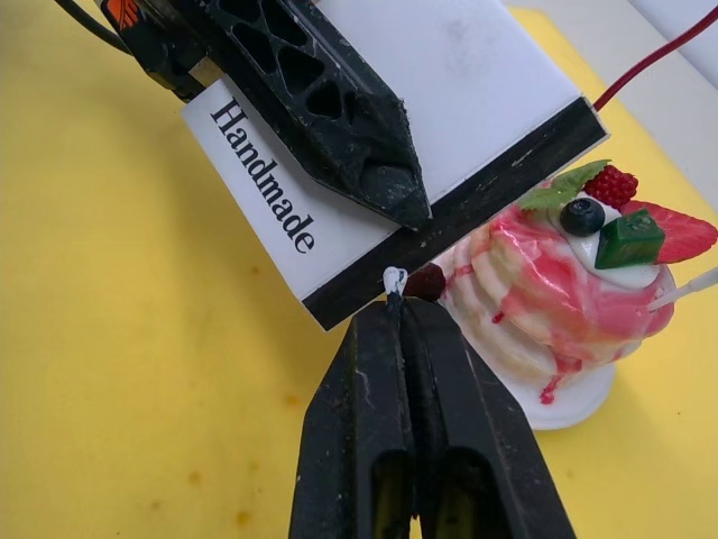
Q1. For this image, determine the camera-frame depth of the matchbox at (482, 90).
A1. 11 cm

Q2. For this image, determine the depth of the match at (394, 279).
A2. 11 cm

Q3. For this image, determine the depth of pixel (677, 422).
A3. 23 cm

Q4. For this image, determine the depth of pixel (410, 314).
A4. 9 cm

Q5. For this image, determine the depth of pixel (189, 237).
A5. 19 cm

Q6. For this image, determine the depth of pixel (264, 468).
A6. 16 cm

